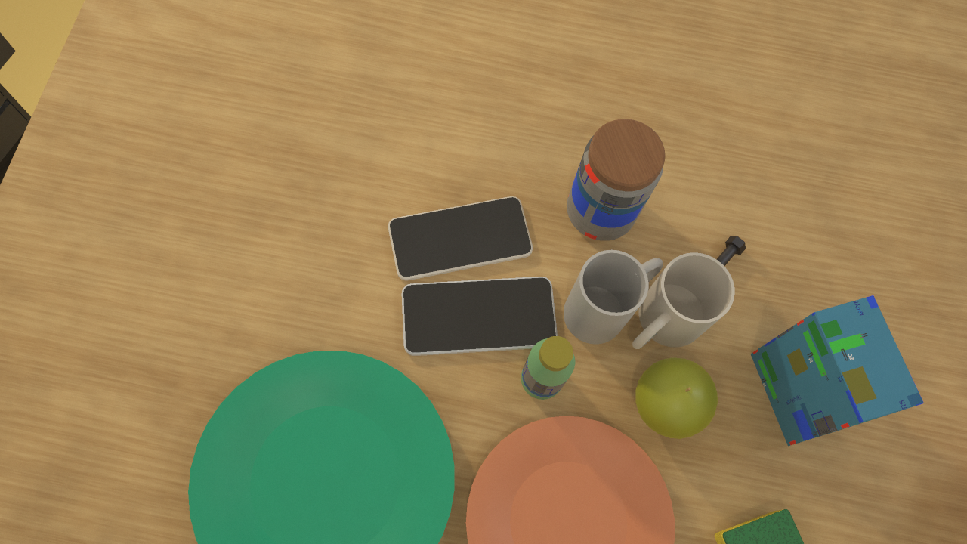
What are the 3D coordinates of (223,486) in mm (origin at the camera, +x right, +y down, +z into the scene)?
(-250, 206, 776)

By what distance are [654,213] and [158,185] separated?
0.553m

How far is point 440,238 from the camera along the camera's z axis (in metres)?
0.877

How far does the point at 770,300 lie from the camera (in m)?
0.881

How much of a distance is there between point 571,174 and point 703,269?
0.194 m

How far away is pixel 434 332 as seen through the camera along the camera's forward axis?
0.841 m

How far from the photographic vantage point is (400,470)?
31.36 inches

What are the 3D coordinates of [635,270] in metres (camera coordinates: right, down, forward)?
(0.148, -0.001, 0.784)

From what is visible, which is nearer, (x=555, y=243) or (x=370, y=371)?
(x=370, y=371)

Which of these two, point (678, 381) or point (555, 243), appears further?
point (555, 243)

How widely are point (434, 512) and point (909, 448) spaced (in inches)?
19.49

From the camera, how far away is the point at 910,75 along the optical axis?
0.988 m

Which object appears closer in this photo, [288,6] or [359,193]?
[359,193]

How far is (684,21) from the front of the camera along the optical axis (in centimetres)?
99.8

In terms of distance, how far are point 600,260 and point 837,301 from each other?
0.292 metres

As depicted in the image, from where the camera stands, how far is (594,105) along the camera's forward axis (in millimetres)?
952

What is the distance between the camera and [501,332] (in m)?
0.845

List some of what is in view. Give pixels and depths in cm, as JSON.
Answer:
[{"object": "box", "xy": [835, 372], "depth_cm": 70.3}, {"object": "mug", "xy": [690, 295], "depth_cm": 87.3}]
